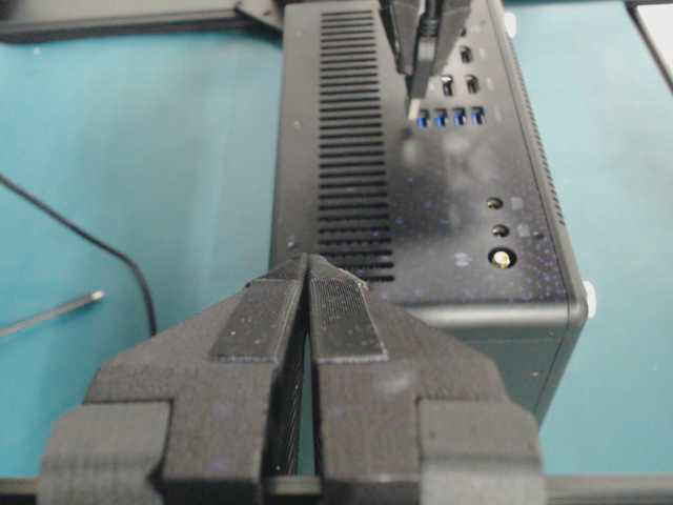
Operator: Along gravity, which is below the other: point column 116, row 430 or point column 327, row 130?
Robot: point column 327, row 130
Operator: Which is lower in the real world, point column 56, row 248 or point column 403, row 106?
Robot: point column 56, row 248
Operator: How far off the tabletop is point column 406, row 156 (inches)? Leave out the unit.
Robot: 7.6
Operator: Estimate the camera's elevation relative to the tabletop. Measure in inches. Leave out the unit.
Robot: 15.6
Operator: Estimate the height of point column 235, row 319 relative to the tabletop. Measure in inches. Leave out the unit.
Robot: 12.4
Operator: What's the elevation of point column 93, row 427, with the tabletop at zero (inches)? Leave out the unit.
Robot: 13.1
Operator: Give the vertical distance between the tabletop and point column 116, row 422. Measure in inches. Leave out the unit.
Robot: 13.1
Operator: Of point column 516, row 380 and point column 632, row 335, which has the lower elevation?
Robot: point column 632, row 335
